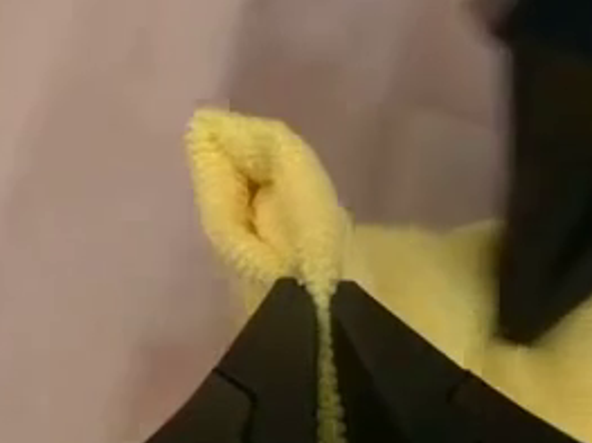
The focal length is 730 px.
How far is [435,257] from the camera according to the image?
17.8 cm

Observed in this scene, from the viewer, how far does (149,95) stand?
0.20m

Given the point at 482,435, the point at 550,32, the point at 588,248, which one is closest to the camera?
the point at 482,435

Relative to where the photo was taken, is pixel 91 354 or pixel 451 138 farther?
pixel 451 138

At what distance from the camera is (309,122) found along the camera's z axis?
0.646 feet

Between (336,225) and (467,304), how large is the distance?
7.0 centimetres

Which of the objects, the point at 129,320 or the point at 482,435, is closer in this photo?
the point at 482,435

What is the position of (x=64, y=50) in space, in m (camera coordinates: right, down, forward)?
(-0.063, -0.047, 0.196)

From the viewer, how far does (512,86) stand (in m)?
0.15

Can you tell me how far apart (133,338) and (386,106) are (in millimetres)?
90

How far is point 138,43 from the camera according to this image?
19.9 cm

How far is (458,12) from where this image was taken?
21.0 cm

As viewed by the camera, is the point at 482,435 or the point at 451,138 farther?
the point at 451,138

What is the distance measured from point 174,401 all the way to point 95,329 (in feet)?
0.09

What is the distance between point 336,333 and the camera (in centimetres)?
9.2

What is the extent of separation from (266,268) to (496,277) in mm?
78

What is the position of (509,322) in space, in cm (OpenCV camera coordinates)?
(4.8, 2.3, 16.9)

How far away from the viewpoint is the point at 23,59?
0.19m

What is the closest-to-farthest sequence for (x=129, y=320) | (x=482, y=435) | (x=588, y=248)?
(x=482, y=435) → (x=588, y=248) → (x=129, y=320)

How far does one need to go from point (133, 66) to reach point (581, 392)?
13.8 centimetres

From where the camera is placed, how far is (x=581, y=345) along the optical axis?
0.17 m

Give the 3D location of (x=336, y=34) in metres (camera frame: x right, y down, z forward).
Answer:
(0.011, -0.052, 0.205)
